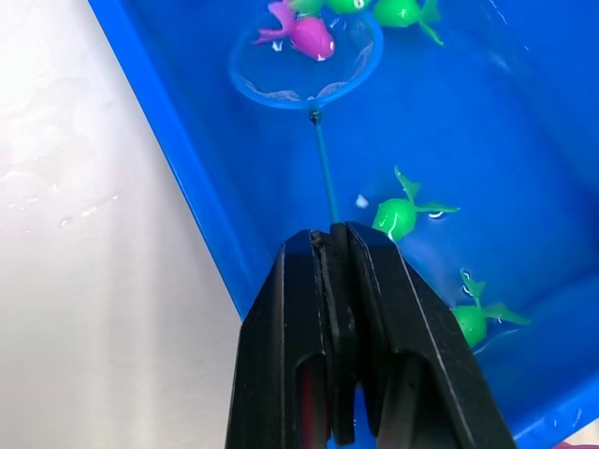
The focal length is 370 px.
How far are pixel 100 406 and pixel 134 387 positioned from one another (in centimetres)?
1.9

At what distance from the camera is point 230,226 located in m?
0.122

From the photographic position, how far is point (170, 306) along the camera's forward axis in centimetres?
17.5

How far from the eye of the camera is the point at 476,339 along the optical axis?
149mm

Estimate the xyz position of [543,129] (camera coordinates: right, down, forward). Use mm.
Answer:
(125, -47, 186)

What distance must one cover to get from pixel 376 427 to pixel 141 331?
141 mm

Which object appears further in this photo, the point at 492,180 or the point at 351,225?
the point at 492,180

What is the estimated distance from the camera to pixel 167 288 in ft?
0.581

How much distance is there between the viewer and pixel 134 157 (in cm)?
19.4

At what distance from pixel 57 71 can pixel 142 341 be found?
157mm

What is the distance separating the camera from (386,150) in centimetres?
17.8

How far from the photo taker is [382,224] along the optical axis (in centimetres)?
16.0

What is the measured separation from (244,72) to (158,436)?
0.558 feet

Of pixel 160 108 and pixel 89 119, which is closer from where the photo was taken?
pixel 160 108

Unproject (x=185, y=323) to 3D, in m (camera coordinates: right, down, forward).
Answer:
(-0.053, 0.048, 0.173)

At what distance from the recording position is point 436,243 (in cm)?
16.7
